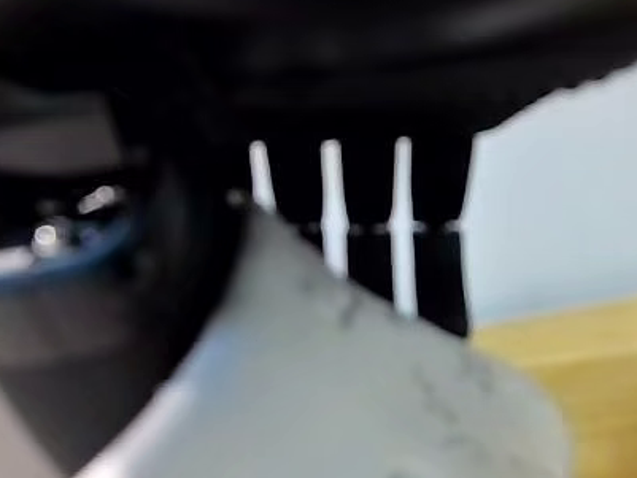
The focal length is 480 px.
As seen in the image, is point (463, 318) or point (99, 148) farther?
point (463, 318)

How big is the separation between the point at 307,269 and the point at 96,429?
36 millimetres

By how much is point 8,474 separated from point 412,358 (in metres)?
0.067

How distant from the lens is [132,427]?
0.208 feet

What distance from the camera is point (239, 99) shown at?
2.42 inches

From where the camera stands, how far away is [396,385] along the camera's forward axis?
0.234ft

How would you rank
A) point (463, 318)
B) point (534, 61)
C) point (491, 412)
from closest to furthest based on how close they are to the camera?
point (534, 61) < point (491, 412) < point (463, 318)

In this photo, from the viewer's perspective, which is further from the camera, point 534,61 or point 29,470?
point 29,470

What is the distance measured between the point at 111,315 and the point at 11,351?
1.4cm

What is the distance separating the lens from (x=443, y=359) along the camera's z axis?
0.077m

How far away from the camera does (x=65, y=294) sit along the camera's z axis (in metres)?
0.059

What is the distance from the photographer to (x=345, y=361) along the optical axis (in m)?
0.070

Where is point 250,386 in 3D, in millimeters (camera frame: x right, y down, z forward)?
(-8, 19, 62)

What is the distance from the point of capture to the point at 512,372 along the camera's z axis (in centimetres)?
8.3

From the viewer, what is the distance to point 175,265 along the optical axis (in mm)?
63

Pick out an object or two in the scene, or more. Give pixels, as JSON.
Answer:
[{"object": "pale strap", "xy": [345, 469]}]

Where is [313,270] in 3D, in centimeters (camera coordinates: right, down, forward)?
(-0.1, 0.5, 7.6)
